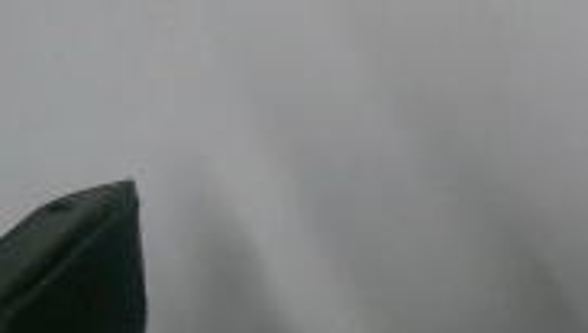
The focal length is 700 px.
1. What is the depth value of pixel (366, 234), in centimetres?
Approximately 13.0 centimetres.
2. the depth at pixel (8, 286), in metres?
Estimated at 0.068 metres.
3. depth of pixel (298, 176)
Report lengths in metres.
0.136 metres or so.
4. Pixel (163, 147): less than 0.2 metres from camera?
Yes
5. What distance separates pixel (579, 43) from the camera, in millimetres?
That's 143 millimetres.
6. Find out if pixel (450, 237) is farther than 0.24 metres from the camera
No
